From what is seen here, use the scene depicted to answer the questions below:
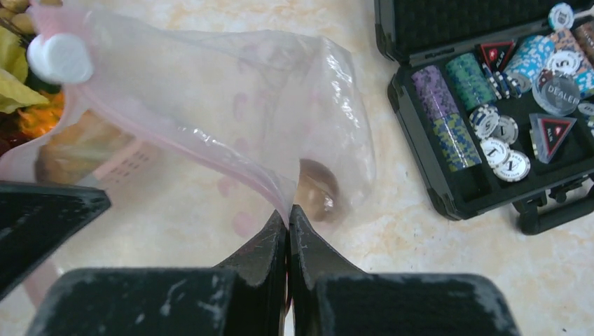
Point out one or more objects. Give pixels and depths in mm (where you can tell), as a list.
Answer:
- clear zip-top bag (231, 91)
- brown kiwi-like ball (316, 193): 361 mm

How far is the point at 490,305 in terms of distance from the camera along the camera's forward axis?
31 mm

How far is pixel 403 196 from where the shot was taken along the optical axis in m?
0.410

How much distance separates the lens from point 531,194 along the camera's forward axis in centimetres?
36.6

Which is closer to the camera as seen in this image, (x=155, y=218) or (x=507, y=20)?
(x=155, y=218)

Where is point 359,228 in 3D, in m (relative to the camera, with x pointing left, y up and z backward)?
(-0.082, -0.076, -0.396)

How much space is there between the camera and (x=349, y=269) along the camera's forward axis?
7.7 cm

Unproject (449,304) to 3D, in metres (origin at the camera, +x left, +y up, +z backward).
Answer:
(-0.016, -0.014, -0.031)

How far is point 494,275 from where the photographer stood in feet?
1.297

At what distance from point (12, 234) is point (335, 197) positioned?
0.283 m

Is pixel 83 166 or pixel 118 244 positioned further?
pixel 118 244

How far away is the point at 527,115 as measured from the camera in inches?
15.30

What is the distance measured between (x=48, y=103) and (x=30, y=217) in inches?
8.26

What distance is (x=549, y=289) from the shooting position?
1.303 feet

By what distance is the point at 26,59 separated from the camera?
0.323 m

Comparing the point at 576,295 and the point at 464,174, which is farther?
the point at 576,295

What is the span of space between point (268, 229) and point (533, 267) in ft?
1.484

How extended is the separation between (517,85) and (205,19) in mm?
440
